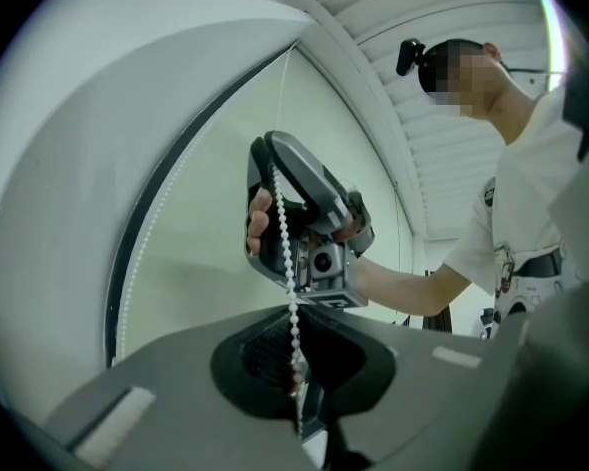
quick check: the spot at pixel (x=389, y=130) or the spot at pixel (x=233, y=214) closer to cam?
The spot at pixel (x=233, y=214).

Distance from camera: which is greater, the spot at pixel (x=333, y=230) or the spot at pixel (x=394, y=181)?
I'd go with the spot at pixel (x=394, y=181).

How far off is the spot at pixel (x=237, y=108) from whoever took this picture?
The camera is 31.0 centimetres from the spot at pixel (x=237, y=108).

The spot at pixel (x=319, y=259) vs the spot at pixel (x=376, y=211): is the first one farther from the camera?
No

